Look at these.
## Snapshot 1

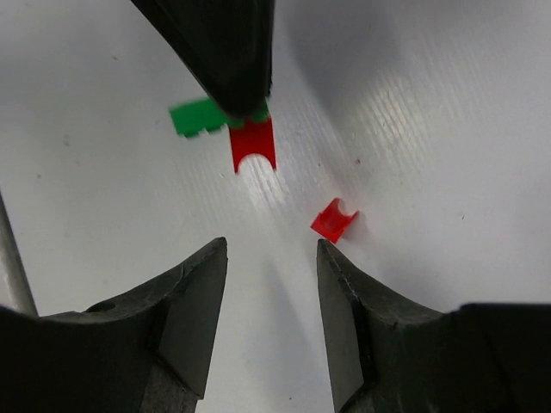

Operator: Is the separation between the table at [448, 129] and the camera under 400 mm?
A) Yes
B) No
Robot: A) Yes
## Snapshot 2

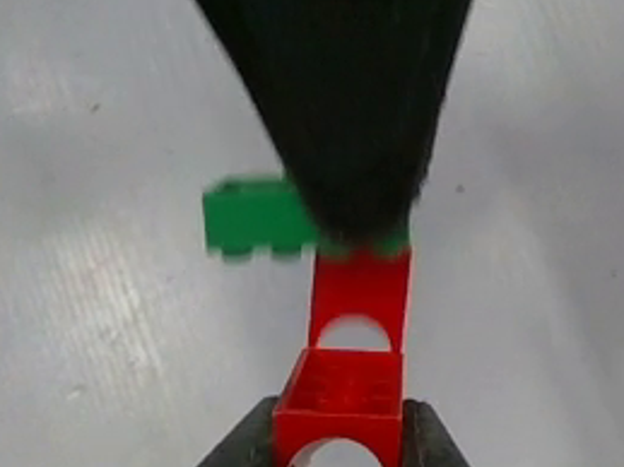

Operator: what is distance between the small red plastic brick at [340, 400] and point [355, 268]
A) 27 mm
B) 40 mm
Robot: A) 27 mm
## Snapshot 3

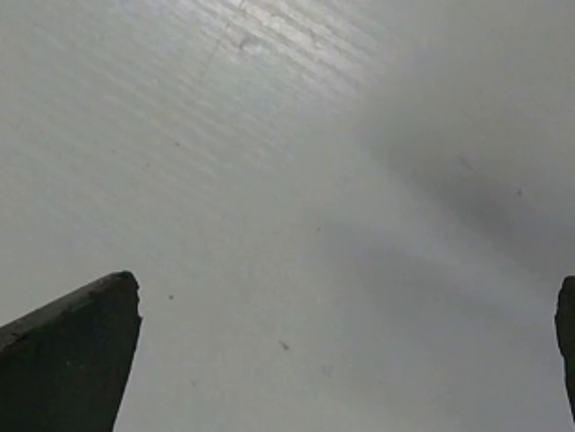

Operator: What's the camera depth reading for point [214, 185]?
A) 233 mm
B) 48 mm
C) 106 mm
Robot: A) 233 mm
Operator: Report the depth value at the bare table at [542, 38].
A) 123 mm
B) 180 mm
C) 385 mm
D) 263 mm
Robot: B) 180 mm
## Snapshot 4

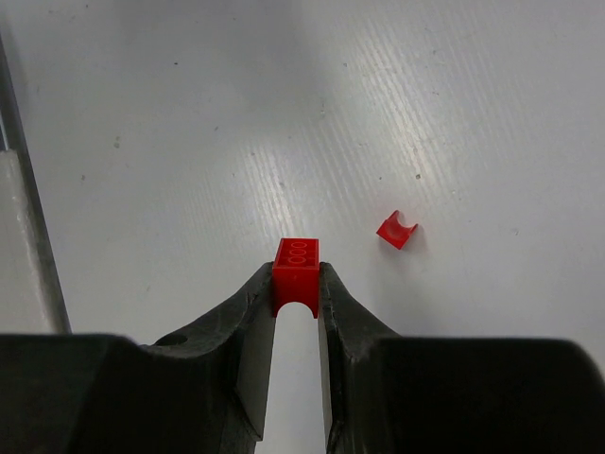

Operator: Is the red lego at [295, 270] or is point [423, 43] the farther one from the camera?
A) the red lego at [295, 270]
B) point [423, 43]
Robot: B) point [423, 43]
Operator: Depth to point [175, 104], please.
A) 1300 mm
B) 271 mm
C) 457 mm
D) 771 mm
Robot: B) 271 mm
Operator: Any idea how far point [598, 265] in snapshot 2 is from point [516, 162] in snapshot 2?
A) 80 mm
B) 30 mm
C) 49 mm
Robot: C) 49 mm
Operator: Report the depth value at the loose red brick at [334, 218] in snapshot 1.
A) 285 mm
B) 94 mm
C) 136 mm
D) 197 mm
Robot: D) 197 mm
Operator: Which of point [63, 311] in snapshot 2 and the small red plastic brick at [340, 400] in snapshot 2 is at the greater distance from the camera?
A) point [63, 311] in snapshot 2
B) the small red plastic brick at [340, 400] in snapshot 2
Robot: A) point [63, 311] in snapshot 2
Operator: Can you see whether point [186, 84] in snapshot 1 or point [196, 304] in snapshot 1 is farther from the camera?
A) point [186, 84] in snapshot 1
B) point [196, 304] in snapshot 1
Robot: A) point [186, 84] in snapshot 1
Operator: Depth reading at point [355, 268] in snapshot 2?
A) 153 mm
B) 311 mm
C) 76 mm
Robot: A) 153 mm
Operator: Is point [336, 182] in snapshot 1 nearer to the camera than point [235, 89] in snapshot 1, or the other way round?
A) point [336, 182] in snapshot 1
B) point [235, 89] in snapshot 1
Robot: B) point [235, 89] in snapshot 1
